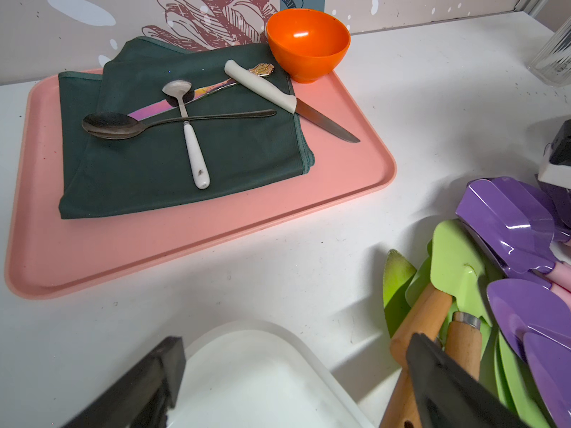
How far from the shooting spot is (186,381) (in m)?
0.18

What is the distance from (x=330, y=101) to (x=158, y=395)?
1.130 feet

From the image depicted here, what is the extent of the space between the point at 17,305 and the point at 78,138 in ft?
0.52

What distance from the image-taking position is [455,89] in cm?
38.0

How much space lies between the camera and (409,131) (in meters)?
0.33

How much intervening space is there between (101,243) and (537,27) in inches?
35.26

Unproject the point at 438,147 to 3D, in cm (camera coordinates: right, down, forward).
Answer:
(20.8, -8.6, 31.7)

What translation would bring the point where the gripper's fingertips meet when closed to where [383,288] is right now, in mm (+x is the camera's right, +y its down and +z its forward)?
(81, 12, 110)

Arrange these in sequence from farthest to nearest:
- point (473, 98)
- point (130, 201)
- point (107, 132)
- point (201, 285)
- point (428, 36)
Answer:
point (428, 36) → point (473, 98) → point (107, 132) → point (130, 201) → point (201, 285)

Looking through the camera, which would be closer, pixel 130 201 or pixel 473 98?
pixel 130 201

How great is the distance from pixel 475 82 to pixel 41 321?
2.043 ft

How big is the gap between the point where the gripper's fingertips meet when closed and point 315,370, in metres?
0.11

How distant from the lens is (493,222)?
0.24 metres

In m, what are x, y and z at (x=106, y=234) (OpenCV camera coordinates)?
(-0.165, 0.017, 0.231)

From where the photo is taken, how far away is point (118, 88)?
0.30 metres

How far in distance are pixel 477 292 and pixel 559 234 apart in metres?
0.14

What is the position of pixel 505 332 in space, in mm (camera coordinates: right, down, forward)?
(183, 93, 194)

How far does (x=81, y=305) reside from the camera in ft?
0.67

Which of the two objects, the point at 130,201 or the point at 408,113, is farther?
the point at 408,113

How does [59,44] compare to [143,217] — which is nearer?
[143,217]

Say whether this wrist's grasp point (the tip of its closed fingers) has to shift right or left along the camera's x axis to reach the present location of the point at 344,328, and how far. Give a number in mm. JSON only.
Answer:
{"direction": "right", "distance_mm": 47}

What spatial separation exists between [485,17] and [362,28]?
30.2 cm

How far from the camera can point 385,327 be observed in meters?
0.21

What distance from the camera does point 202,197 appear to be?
0.813ft

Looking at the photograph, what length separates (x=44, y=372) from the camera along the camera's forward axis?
0.605 feet

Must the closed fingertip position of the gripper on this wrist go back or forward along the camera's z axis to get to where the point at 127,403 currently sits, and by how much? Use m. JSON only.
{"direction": "back", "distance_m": 0.029}

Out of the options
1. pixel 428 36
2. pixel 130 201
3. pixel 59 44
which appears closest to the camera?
pixel 130 201
